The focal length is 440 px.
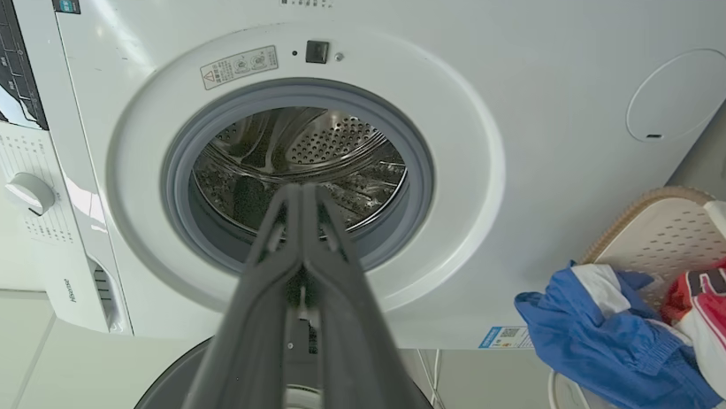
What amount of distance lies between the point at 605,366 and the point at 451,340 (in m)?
0.26

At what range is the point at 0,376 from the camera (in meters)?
1.25

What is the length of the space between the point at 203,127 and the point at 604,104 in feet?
1.42

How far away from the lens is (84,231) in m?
0.53

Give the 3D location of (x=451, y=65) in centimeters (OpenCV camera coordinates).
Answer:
(8.4, -13.6, 43.4)

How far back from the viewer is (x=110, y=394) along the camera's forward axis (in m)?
1.28

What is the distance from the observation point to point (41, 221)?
1.685 feet

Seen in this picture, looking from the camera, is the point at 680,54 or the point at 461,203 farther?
the point at 461,203

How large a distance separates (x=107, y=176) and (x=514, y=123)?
0.46m

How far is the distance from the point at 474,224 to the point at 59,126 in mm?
519

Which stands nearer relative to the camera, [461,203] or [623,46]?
[623,46]

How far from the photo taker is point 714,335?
17.95 inches

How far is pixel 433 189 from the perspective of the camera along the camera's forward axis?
571mm

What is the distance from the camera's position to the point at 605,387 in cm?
55.1

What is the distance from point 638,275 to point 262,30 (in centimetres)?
50.2

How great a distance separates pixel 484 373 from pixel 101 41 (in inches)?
41.46

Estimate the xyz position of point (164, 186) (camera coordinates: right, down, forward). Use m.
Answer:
(-0.239, -0.021, 0.497)

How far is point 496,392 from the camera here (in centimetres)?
105.0

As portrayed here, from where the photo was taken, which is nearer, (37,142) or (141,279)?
(37,142)

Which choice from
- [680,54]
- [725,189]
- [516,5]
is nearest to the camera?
[516,5]

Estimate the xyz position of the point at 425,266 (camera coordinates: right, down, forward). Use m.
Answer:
(0.087, 0.088, 0.664)

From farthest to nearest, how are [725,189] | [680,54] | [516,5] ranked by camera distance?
[725,189], [680,54], [516,5]

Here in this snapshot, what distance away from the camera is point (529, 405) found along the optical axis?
0.93m
